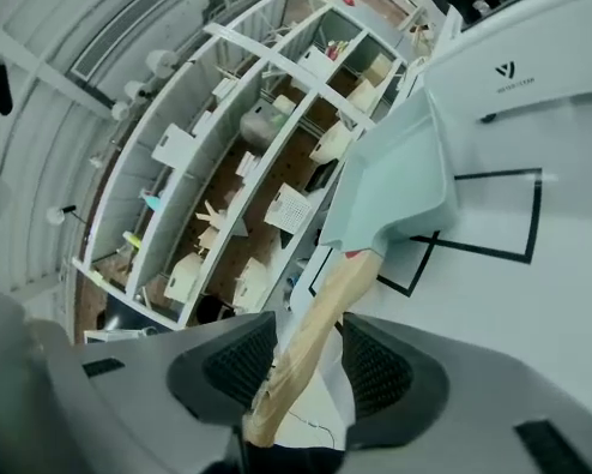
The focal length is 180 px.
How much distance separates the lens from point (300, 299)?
0.936 ft

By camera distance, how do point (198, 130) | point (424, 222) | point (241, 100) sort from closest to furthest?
point (424, 222)
point (198, 130)
point (241, 100)

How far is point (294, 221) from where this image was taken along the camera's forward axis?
111.3 centimetres

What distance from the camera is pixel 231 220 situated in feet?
3.532

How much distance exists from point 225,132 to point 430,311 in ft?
5.144

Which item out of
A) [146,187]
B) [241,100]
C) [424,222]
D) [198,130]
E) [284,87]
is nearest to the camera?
[424,222]

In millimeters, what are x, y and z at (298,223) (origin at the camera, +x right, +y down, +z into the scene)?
(18, -82, 1127)

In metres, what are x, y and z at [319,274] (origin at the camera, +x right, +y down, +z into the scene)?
(0.035, 0.057, 0.271)

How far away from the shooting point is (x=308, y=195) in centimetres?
129.1

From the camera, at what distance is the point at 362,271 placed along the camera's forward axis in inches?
5.01

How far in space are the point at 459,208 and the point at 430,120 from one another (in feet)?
0.471

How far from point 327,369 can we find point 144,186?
1.817 meters

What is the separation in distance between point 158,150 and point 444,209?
1.374 m

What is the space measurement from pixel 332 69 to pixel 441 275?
157.9 centimetres

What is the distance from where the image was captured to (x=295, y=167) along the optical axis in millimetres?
1693

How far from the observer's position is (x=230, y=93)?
3.005 ft

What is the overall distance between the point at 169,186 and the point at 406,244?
1218 millimetres

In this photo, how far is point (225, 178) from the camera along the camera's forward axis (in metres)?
1.584

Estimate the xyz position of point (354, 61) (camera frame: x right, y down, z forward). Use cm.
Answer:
(61.1, -194.0, 143.4)

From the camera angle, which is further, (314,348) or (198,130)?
(198,130)

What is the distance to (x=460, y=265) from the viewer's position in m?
0.093

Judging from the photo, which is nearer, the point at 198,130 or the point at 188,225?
the point at 198,130

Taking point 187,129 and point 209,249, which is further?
point 187,129
